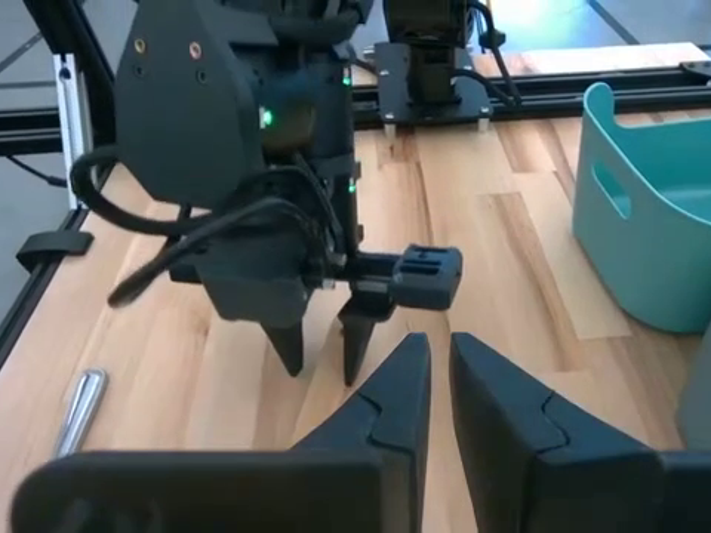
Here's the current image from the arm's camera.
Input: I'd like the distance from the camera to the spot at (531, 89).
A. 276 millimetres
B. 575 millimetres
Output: B. 575 millimetres
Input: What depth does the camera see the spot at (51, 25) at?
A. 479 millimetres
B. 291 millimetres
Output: A. 479 millimetres
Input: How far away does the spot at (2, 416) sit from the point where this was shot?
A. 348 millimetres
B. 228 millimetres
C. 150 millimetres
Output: A. 348 millimetres
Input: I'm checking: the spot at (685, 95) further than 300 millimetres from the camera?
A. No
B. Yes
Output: B. Yes
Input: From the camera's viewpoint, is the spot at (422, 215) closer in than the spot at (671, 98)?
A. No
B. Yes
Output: B. Yes
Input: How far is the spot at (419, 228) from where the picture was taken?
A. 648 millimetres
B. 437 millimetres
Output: B. 437 millimetres
